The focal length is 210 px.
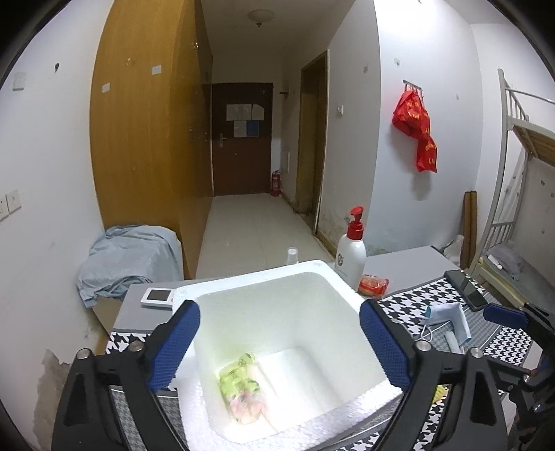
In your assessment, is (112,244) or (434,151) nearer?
(112,244)

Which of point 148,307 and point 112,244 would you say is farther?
point 112,244

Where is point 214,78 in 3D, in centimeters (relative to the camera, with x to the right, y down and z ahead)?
(-108.7, -273.1, 269.9)

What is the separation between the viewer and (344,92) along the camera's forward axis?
4.567ft

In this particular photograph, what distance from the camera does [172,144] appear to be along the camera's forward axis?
106.4 centimetres

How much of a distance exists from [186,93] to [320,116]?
1.443m

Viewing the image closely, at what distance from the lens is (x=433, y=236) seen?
1.665 meters

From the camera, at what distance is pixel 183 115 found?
1256 millimetres

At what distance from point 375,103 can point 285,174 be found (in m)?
2.294

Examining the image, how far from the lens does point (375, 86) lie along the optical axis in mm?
1031

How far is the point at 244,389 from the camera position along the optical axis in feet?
0.653

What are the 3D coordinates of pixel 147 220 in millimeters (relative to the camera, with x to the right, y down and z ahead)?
(-843, -137, 1178)

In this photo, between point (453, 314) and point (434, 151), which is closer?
point (453, 314)

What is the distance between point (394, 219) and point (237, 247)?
1.470 metres

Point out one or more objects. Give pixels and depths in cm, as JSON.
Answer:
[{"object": "white foam box", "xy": [242, 277], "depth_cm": 22.1}]

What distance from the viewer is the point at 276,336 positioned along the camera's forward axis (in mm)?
262

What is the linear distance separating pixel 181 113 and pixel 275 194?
255.0 cm

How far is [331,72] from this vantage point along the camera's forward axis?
4.887 ft
